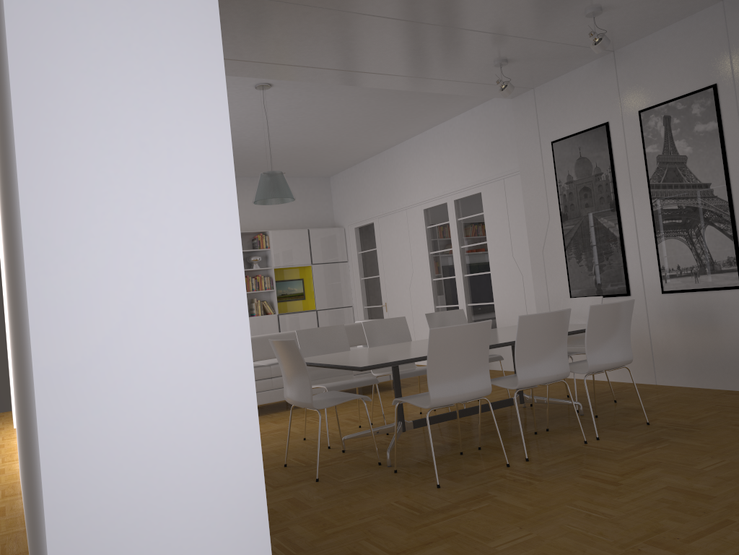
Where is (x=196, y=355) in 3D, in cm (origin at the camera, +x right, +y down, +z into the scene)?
(-34, 18, 127)

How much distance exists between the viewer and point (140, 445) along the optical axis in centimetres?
120

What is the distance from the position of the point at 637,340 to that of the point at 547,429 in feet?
6.94

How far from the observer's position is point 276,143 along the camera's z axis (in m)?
9.30

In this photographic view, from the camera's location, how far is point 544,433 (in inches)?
188

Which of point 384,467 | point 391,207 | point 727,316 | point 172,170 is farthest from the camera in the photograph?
point 391,207

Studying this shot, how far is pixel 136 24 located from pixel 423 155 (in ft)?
27.9

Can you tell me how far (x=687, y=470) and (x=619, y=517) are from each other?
83cm

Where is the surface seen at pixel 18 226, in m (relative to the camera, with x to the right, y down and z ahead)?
(-0.70, -0.07, 1.28)

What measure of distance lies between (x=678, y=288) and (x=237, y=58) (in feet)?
14.8

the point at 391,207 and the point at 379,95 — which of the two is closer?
the point at 379,95

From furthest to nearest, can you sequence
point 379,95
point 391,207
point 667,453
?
point 391,207 → point 379,95 → point 667,453

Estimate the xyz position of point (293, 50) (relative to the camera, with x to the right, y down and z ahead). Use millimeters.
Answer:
(-657, -1838, 5524)

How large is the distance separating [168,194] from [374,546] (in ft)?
7.43

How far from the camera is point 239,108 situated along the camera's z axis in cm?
752

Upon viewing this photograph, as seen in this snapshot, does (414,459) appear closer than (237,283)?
No

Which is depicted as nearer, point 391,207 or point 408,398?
point 408,398

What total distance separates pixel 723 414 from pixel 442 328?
2525 mm

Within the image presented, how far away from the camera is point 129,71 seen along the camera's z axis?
125cm

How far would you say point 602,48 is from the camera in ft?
17.4

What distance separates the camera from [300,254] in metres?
11.4

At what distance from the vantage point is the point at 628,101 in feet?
20.6

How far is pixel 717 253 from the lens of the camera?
560 centimetres
